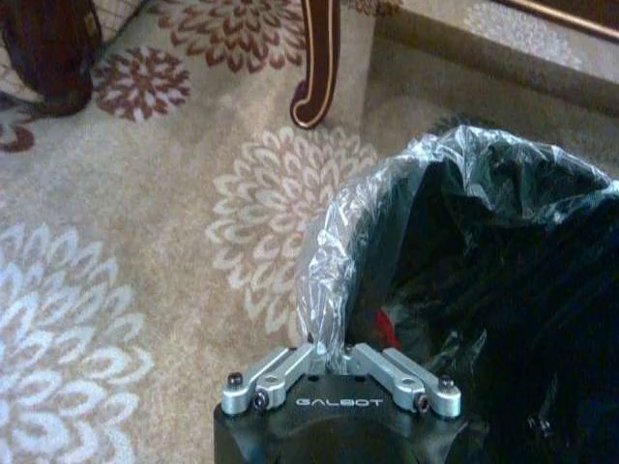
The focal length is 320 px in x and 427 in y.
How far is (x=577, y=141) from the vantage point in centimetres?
89.7

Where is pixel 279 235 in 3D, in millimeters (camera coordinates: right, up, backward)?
(-68, -4, -599)

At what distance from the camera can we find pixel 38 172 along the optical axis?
57.0cm

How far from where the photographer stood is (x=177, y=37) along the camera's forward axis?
816 millimetres

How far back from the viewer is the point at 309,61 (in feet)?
2.125

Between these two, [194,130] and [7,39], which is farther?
[194,130]

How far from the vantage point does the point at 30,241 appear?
0.509m

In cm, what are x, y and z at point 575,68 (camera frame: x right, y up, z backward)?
(93.6, 44.0, -110.9)

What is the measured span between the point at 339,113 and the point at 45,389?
0.684m

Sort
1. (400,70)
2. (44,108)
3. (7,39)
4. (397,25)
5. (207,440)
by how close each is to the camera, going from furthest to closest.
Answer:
(397,25) → (400,70) → (44,108) → (7,39) → (207,440)

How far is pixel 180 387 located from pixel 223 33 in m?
0.713

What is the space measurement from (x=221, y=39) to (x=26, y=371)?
69.8 centimetres

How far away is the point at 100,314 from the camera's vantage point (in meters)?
0.474

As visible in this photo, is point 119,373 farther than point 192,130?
No

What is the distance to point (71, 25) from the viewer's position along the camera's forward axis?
0.585 m

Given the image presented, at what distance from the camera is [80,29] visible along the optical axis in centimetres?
60.9

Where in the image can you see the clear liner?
(340, 251)

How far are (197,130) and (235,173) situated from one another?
4.89 inches
